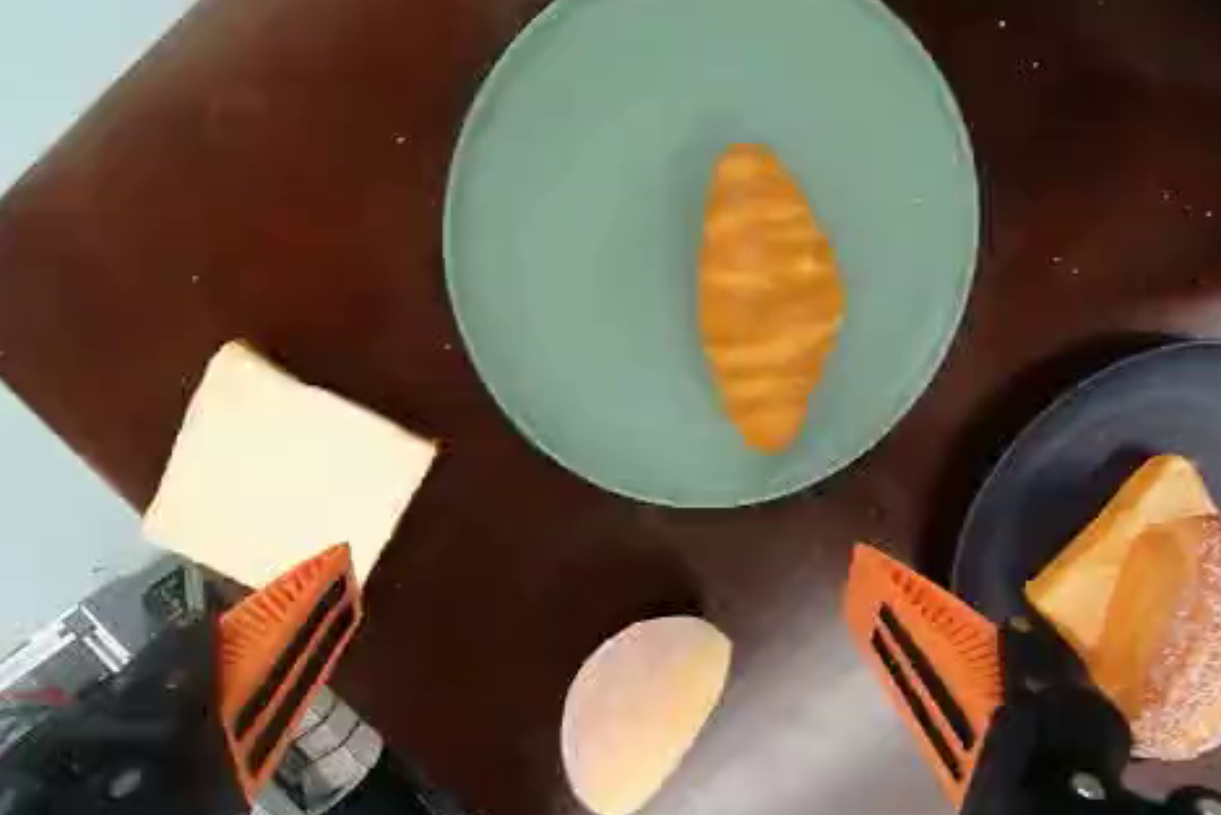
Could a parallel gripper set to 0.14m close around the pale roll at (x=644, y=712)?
yep
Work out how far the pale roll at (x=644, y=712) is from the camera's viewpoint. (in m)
0.303m
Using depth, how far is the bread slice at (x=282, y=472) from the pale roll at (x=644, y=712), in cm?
21.3cm
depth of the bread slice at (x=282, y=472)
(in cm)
30.2cm
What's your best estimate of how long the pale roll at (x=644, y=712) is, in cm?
11.1cm
